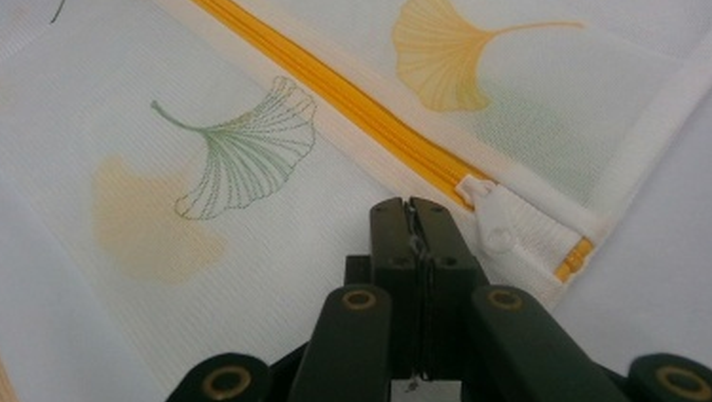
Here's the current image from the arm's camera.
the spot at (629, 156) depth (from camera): 11.4 cm
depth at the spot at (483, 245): 10.2 cm
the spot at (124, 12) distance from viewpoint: 17.3 cm
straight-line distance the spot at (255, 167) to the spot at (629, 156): 11.2 cm
